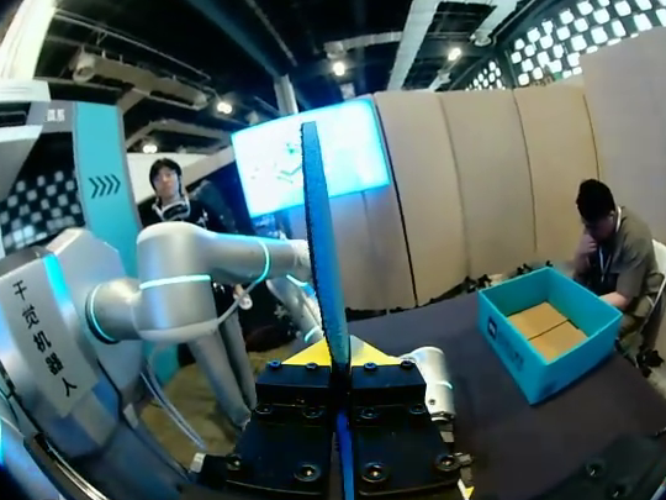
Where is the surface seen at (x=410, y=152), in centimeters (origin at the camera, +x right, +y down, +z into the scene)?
(58.6, -74.3, 182.5)

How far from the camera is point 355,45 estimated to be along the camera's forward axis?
3941 mm

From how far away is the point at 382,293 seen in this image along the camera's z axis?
2170 millimetres

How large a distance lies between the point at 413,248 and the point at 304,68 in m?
4.679

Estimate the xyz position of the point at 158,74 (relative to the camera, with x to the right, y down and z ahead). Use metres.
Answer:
(-3.236, -3.141, 3.113)

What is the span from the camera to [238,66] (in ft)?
13.175

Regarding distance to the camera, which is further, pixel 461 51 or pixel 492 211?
pixel 461 51

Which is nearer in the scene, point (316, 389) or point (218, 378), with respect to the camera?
point (316, 389)

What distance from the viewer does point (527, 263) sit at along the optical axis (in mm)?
2121

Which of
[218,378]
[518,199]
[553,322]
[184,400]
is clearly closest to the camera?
[553,322]

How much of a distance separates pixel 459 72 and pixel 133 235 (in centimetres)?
689.2

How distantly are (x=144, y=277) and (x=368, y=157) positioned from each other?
5.462 ft

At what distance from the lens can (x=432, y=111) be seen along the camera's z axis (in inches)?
71.46

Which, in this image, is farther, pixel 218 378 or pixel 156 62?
pixel 156 62

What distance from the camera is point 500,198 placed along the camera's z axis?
1.992 m

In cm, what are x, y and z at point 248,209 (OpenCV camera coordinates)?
(-62.1, -29.5, 182.0)

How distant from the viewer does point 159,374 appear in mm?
1878

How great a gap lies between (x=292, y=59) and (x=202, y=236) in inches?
214.65

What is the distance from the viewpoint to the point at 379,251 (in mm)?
2025

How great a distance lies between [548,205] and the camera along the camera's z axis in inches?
73.11

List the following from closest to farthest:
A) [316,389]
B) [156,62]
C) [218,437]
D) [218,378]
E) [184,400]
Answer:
[316,389], [218,378], [218,437], [184,400], [156,62]

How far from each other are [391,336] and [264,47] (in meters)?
4.973

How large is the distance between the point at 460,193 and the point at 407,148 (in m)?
0.652
